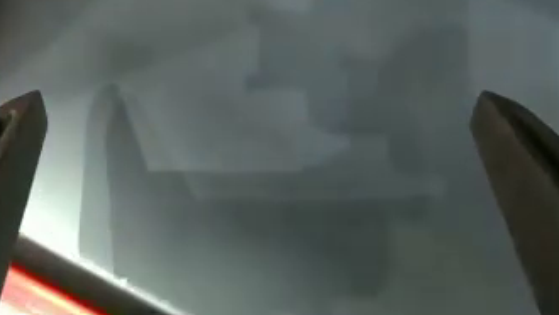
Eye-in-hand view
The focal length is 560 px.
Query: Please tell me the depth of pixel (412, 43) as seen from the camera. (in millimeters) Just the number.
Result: 183
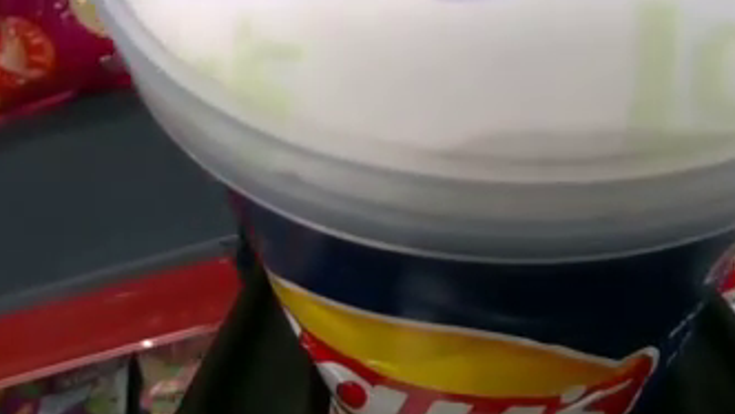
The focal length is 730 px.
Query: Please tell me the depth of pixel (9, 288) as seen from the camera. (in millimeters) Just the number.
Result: 398
